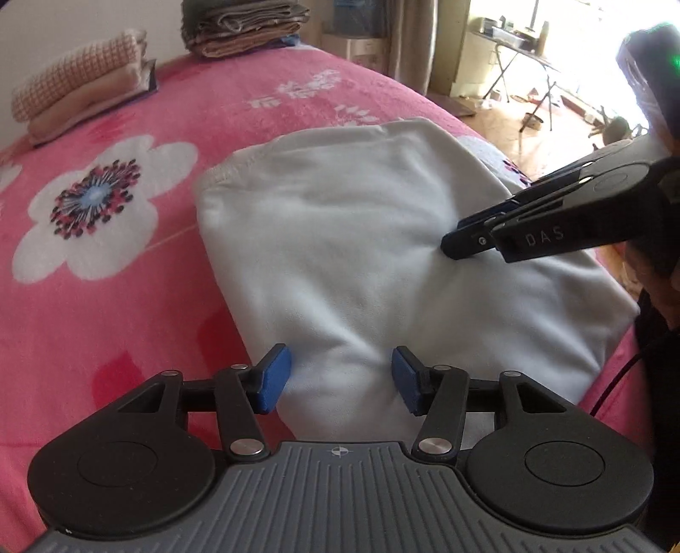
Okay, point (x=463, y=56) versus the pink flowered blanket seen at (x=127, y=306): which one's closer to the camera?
The pink flowered blanket seen at (x=127, y=306), by the look of it.
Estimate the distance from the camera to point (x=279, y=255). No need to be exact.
18 cm.
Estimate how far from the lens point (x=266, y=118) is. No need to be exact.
Somewhere near 32 cm.
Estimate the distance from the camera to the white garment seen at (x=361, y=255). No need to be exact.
Maybe 18 cm.
